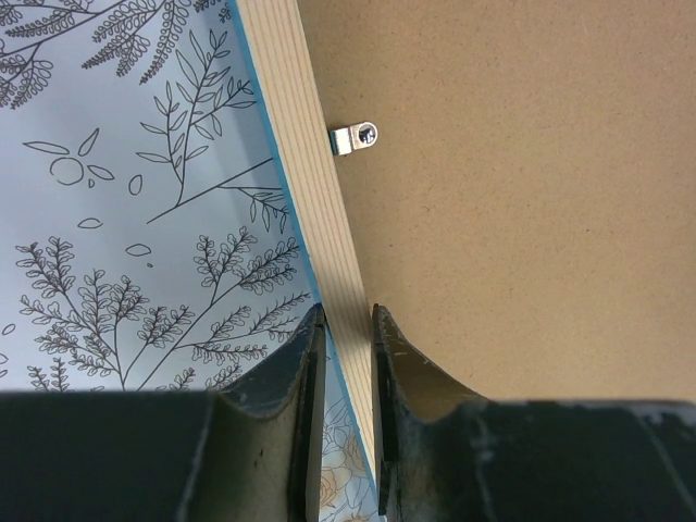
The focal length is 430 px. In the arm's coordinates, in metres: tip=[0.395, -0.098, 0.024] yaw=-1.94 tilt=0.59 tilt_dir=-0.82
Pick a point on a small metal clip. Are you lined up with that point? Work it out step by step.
Small metal clip: pixel (356, 136)
Going straight down, the gripper lands at: (348, 318)
Error right in the picture ≈ 0.003 m
Error up in the picture ≈ 0.061 m
Picture right, in the arm's axes = (cos(yaw), sin(yaw)) = (cos(-1.94), sin(-1.94)) = (-0.361, -0.933)
Picture up, in the arm's axes = (-sin(yaw), cos(yaw)) = (0.933, -0.361)
Move = error right × picture right + error up × picture up = 0.003 × (-0.361, -0.933) + 0.061 × (0.933, -0.361) = (0.056, -0.025) m
Goal = tip + move = (0.395, -0.098) + (0.056, -0.025) = (0.451, -0.123) m
Length of the move = √(0.056² + (-0.025)²) = 0.061 m
Lined up (within 0.02 m)? 0.061 ≥ 0.02, so no
